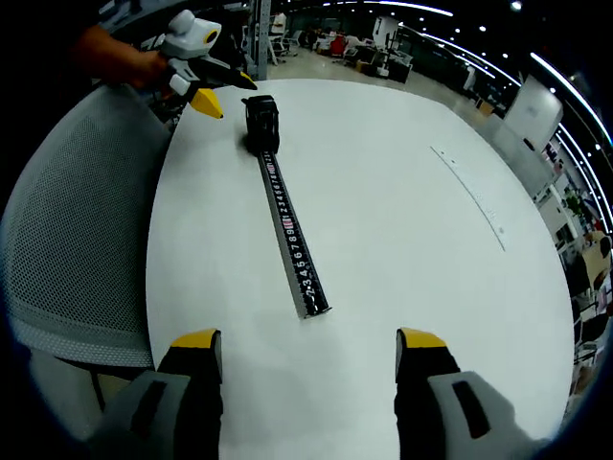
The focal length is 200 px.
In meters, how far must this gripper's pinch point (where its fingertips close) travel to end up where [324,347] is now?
0.07

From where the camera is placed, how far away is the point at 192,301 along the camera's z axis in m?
0.18

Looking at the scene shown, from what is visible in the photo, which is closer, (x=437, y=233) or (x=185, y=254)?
(x=185, y=254)

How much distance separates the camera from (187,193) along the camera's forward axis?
9.76 inches

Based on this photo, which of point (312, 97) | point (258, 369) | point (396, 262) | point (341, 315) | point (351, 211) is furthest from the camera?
point (312, 97)

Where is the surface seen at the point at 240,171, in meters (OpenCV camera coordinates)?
(-0.101, -0.098, 0.277)

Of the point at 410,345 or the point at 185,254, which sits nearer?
the point at 410,345

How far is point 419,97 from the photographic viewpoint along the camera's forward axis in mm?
674

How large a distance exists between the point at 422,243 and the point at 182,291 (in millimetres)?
303

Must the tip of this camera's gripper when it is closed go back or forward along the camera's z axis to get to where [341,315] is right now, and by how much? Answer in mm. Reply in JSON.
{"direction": "forward", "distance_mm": 65}

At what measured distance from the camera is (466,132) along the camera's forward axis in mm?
564

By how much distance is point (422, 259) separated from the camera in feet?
0.77

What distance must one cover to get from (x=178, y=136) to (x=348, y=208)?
0.37 metres

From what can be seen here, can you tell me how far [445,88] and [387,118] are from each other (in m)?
6.18

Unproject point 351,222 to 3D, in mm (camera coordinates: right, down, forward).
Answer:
(52, -18, 249)

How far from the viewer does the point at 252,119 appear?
10.22 inches

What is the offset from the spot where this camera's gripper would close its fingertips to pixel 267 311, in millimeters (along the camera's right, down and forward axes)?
(-44, 11, 59)

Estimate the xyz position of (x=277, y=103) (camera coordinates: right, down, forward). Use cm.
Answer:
(-7.9, -33.0, 41.5)

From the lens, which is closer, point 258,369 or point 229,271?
point 258,369

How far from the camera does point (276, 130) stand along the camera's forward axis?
0.28 meters

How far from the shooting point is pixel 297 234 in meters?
0.22

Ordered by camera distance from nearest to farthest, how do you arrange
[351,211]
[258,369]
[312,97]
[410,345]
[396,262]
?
[410,345] < [258,369] < [396,262] < [351,211] < [312,97]

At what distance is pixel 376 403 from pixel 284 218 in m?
0.23

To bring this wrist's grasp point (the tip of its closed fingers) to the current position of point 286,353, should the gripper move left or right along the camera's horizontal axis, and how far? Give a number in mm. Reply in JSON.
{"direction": "left", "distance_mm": 25}

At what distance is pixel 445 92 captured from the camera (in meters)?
3.34

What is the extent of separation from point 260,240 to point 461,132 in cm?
82.0

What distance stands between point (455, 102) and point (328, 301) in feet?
18.67
